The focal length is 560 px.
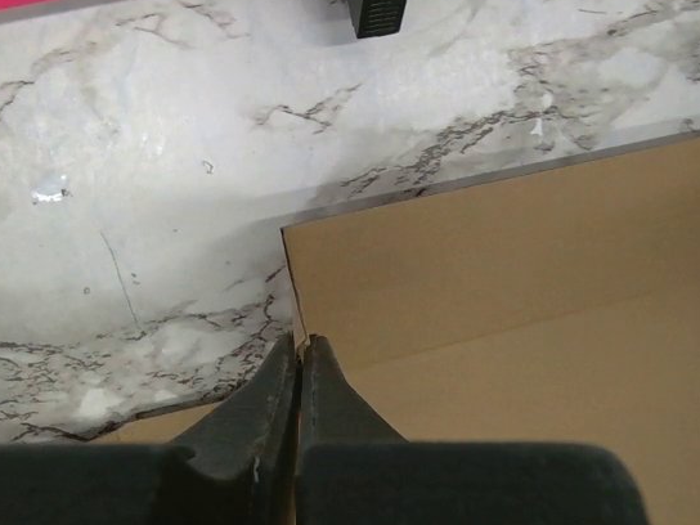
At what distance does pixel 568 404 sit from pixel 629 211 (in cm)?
8.0

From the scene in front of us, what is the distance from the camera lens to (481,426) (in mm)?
220

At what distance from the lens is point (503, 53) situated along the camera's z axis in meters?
0.184

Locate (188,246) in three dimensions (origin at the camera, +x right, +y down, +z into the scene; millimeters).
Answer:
(-52, -5, 179)

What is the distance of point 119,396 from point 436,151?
13.7 centimetres

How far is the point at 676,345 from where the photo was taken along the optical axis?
0.754 feet

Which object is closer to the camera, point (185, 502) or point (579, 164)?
point (185, 502)

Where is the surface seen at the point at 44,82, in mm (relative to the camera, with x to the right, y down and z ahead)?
(-88, -51, 157)

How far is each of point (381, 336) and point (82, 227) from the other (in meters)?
0.105

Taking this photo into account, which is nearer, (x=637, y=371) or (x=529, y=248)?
(x=529, y=248)

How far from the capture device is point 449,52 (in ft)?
0.590

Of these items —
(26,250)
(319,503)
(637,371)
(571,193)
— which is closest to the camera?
(319,503)

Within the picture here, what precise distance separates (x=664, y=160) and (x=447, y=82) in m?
0.087

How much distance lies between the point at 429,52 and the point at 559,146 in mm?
58

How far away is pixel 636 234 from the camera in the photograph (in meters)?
0.210

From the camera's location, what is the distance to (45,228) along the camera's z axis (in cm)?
16.8

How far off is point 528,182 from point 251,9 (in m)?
0.106

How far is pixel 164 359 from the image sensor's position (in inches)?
7.38

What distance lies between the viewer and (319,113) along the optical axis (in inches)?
6.94

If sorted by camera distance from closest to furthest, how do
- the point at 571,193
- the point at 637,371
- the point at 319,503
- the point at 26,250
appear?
1. the point at 319,503
2. the point at 26,250
3. the point at 571,193
4. the point at 637,371

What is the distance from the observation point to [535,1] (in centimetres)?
18.1

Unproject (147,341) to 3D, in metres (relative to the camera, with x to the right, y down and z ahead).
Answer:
(-0.068, 0.027, 0.185)

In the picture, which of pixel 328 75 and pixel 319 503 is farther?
pixel 328 75
